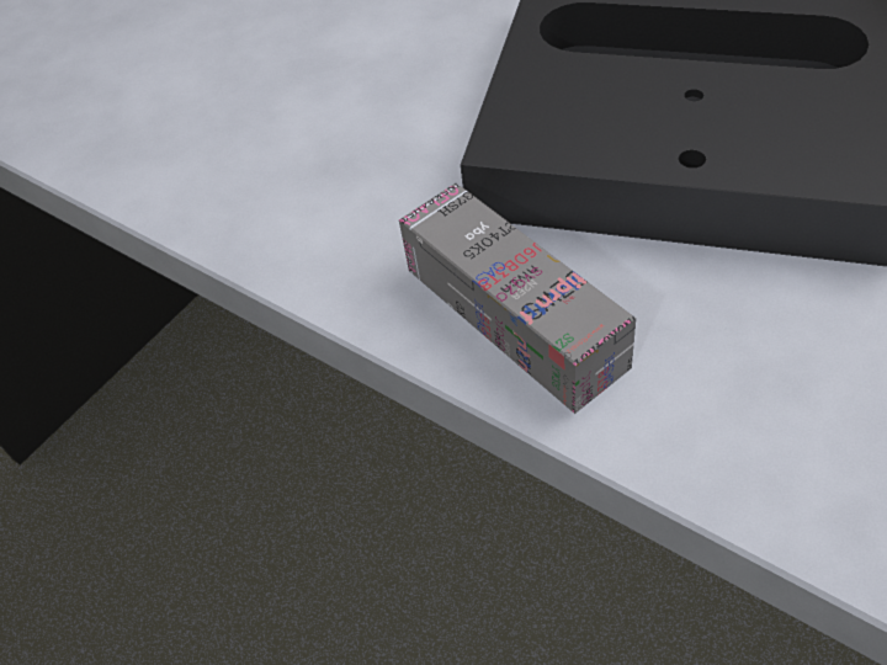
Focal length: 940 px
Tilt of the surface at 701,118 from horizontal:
0 deg
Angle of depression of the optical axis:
51 deg
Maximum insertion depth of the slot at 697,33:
2.8 cm
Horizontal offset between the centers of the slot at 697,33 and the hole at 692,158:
9.8 cm
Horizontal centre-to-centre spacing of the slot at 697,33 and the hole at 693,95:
5.1 cm
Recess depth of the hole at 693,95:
0.5 cm
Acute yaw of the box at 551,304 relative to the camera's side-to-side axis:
50 deg
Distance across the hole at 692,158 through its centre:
1.3 cm
